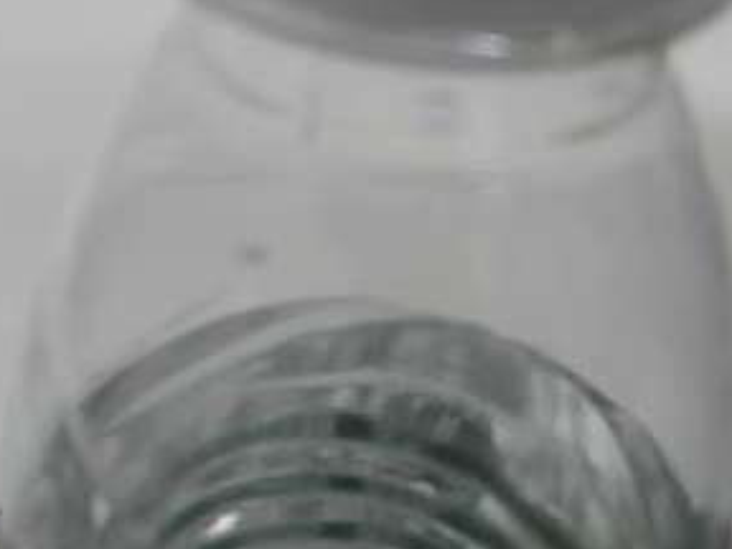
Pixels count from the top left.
Input: Not the pixel distance, the real one: how far is pixel (x=8, y=517) from pixel (x=458, y=97) (mm)? Just the number.
Output: 184
Input: Between pixel (x=458, y=97) and pixel (x=8, y=517), what's closest to the camera?
Output: pixel (x=8, y=517)
Input: Camera-to-pixel (x=275, y=3) range (mm)? Just the number.
Output: 387
Input: Please tell me whether pixel (x=36, y=207) or pixel (x=118, y=77) is farther from the camera.
Output: pixel (x=118, y=77)
Input: Is pixel (x=49, y=69) nearer than 100 mm to the camera or not? (yes/no)
Output: no
Input: How far away from the viewer does pixel (x=90, y=369) sit (mm)? Just the number.
Output: 242
